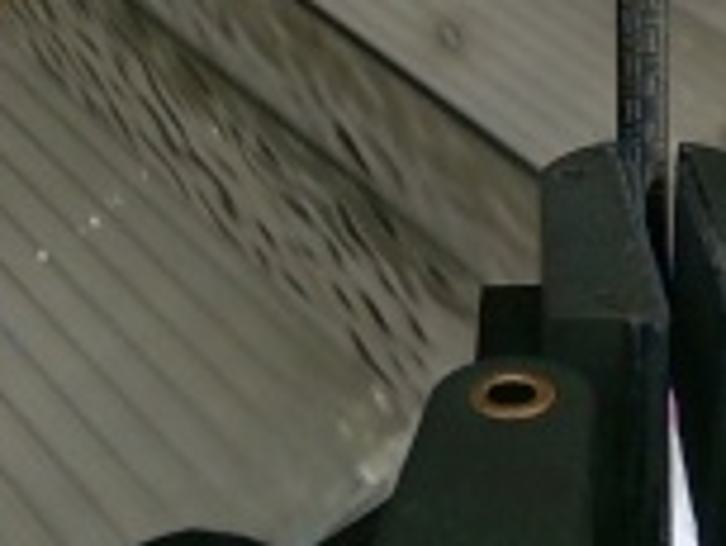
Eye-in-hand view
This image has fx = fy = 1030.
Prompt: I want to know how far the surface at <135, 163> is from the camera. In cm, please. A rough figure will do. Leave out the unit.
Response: 32

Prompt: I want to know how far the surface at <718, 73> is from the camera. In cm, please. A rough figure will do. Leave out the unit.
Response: 34

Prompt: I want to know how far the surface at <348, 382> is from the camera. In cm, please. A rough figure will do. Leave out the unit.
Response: 28

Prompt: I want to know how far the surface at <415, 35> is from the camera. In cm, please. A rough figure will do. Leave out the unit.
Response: 36

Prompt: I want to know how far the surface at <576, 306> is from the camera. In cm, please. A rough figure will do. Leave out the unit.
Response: 8

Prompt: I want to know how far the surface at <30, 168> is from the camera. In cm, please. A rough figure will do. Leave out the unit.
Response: 33

